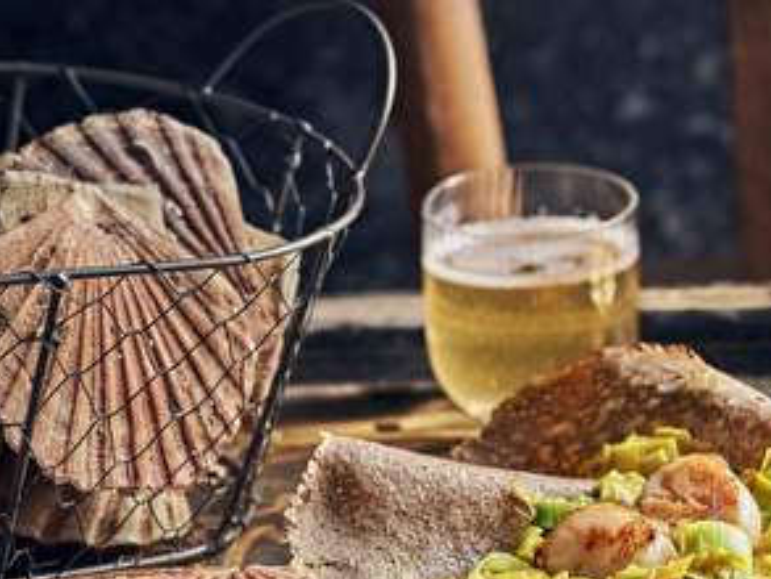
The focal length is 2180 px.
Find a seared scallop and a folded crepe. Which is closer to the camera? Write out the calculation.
Seared scallop: pixel (603, 543), depth ≈ 74.7 cm
Folded crepe: pixel (651, 388), depth ≈ 84.4 cm
Depths: 74.7 < 84.4
Closer: seared scallop
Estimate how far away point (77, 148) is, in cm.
84.0
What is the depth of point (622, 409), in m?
0.846
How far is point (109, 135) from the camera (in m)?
0.847
